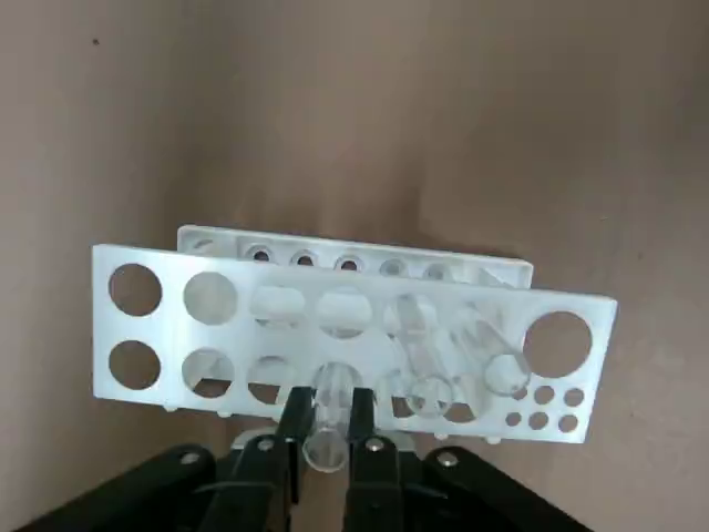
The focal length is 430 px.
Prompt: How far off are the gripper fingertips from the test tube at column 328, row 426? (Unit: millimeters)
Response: 25 millimeters.

